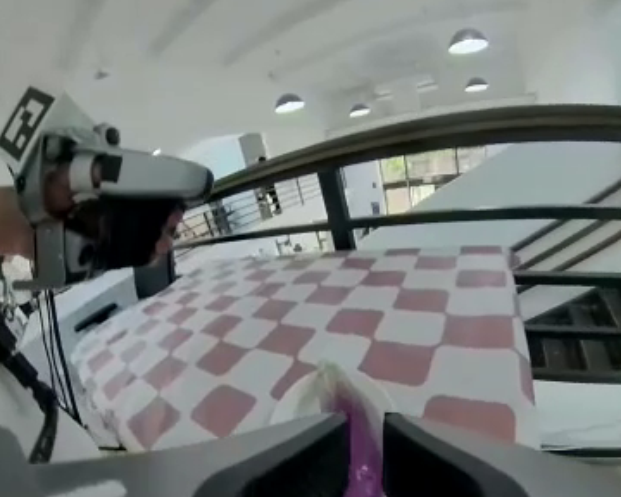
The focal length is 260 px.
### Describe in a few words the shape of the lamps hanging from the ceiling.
Shallow round domes

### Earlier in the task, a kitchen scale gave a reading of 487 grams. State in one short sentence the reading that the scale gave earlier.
The scale read 487 grams.

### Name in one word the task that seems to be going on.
Grasping

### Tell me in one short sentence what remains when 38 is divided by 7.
Dividing 38 by 7 leaves a remainder of 3.

### Estimate the camera's range to the dark metal railing at column 542, row 135. Report lengths in cm.
~40.5 cm.

### What is the true 3D distance from the dark metal railing at column 542, row 135 to the surface at column 287, row 358, in cm?
~65.3 cm.

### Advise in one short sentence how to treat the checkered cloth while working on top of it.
Avoid dragging anything across it so that it doesn't bunch up or shift.

